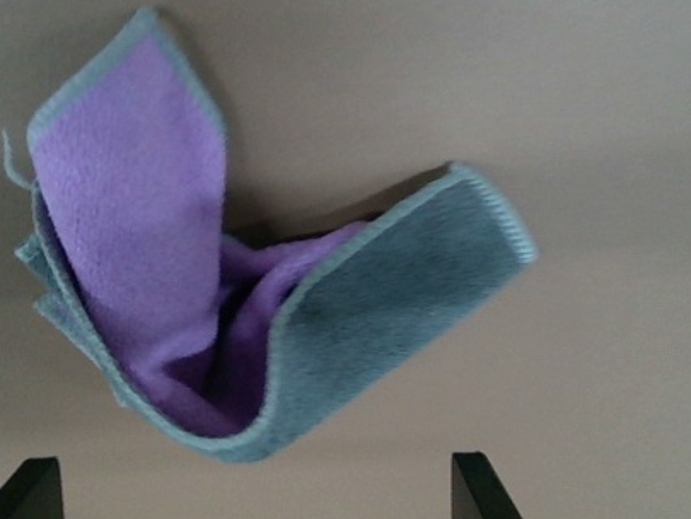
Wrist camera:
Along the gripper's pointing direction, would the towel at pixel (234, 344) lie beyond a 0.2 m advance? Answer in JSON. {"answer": false}
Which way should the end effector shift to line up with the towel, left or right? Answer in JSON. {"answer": "left"}
